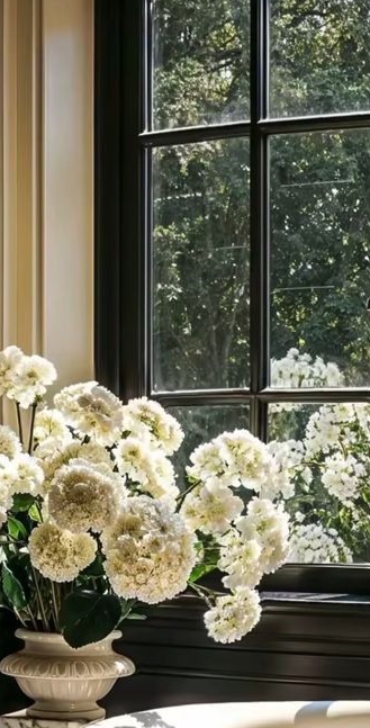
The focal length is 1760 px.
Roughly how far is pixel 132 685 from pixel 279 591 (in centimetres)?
40

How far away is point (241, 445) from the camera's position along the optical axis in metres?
3.31

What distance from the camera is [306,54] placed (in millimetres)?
3902

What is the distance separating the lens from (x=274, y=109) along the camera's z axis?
3.94m

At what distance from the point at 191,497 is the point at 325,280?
78cm

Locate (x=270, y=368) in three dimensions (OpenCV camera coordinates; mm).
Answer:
(190, 10, 3916)

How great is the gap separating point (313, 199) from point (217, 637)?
1.10 m

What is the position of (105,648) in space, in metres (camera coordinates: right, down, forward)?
(-0.16, 0.56, 3.43)

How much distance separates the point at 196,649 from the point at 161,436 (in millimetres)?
627

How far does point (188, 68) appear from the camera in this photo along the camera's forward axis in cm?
409

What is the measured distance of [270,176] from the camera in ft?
13.0

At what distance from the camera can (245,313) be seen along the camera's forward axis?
3969 mm

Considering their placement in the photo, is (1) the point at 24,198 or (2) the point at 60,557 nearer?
(2) the point at 60,557

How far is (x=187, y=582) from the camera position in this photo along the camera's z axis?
124 inches

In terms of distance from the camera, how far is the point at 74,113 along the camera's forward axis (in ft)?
13.6

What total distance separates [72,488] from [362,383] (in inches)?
35.8

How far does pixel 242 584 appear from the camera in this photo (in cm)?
324

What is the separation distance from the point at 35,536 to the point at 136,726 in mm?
410

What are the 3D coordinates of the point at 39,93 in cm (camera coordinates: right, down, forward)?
(-33, -61, 403)

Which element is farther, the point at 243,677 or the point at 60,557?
the point at 243,677
